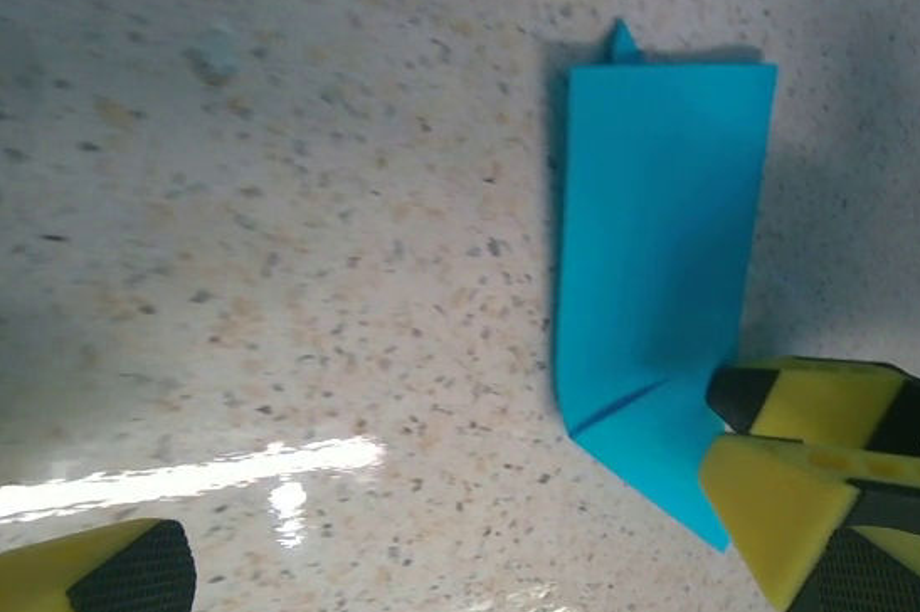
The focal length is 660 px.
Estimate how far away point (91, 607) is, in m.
0.072
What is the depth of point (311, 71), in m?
0.119
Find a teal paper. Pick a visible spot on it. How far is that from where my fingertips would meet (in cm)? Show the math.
Where the fingertips would meet: pixel (505, 553), depth ≈ 9.3 cm
Teal paper: pixel (666, 138), depth ≈ 18.5 cm
Forward = object depth - fingertip depth = 18.5 - 9.3 = 9.2 cm
Right of the fingertips ≈ 4.7 cm
Down from the fingertips ≈ -8.4 cm
Straight-line distance = √(forward² + right² + down²) = √(9.2² + 4.7² + (-8.4)²) = 13.3 cm
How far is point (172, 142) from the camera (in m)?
0.108
